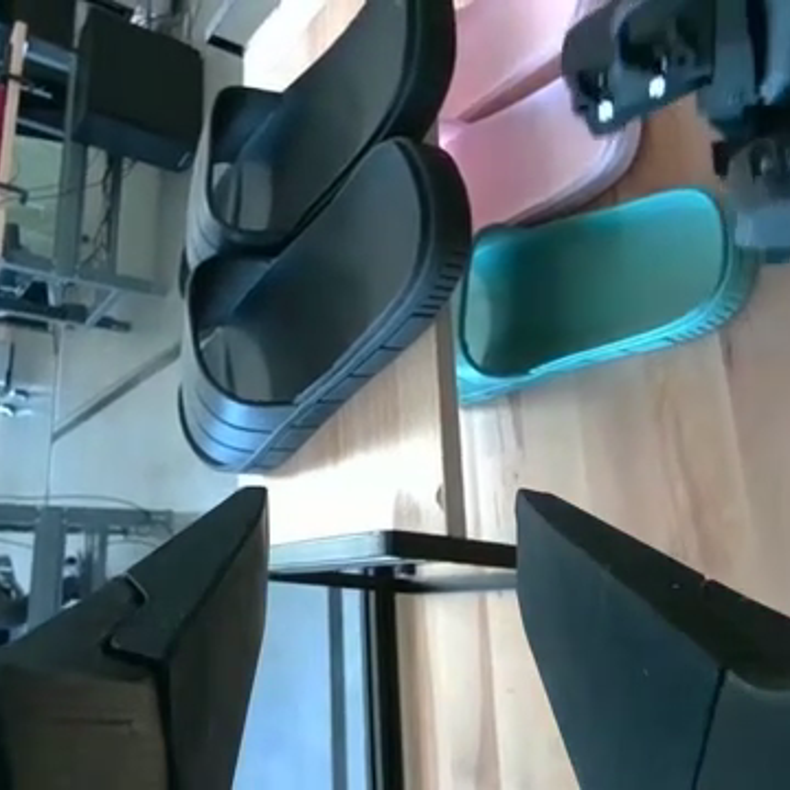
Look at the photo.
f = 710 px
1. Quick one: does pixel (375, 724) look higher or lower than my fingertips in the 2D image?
lower
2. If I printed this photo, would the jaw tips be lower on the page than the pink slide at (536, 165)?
yes
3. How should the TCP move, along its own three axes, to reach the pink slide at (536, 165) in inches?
4.5 inches right, 1.7 inches up, 14.9 inches forward
